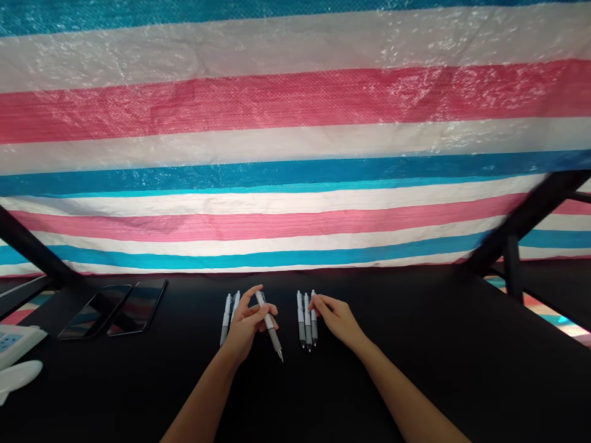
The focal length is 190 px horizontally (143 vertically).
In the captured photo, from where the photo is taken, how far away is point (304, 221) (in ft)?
1.274

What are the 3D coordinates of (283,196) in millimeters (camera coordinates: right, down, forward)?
(-23, -59, 342)

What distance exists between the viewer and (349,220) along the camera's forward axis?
40.9 centimetres

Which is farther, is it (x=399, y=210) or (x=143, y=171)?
(x=399, y=210)

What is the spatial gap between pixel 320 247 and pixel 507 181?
39.2cm

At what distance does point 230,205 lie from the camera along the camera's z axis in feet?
1.157

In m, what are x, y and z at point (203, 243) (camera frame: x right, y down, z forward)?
(-0.193, 0.062, 0.385)

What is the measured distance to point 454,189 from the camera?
1.333 ft

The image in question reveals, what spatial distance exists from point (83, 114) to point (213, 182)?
20.1 cm

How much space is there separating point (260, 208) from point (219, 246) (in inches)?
5.62

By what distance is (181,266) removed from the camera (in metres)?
0.431

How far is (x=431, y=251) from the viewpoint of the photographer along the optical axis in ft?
1.838

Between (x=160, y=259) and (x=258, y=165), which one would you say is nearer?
(x=258, y=165)

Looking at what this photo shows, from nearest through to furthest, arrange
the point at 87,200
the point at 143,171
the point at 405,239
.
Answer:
1. the point at 143,171
2. the point at 87,200
3. the point at 405,239

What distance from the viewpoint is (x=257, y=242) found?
1.306 ft

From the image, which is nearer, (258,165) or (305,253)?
(258,165)

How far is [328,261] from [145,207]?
0.433 m

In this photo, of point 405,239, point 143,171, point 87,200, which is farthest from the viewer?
point 405,239

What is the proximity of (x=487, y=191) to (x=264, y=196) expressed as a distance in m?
0.431

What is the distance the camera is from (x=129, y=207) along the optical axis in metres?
0.347

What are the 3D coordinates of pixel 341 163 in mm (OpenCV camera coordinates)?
(69, -118, 311)

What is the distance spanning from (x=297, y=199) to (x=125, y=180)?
0.964ft

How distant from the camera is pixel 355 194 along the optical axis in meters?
0.364
